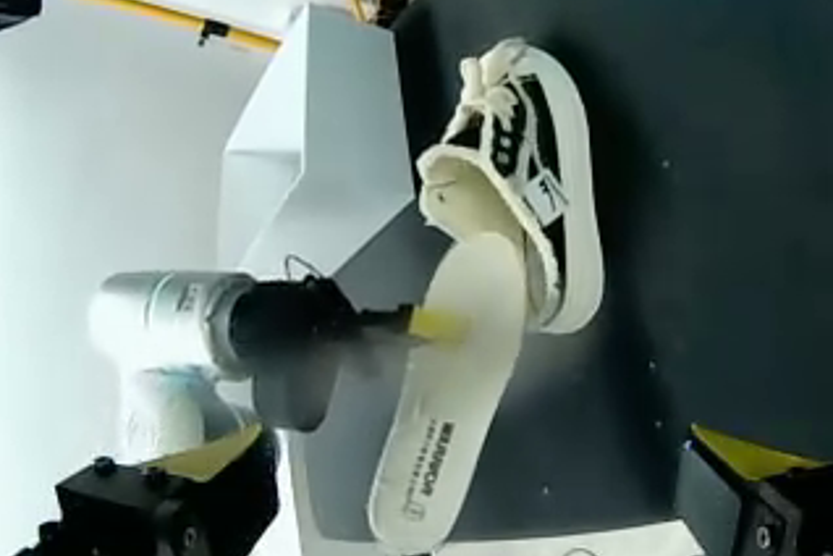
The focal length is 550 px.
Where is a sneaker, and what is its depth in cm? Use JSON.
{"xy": [509, 171], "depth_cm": 38.9}
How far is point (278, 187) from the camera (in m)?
0.930
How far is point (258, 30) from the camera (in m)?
2.224
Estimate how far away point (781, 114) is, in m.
0.317
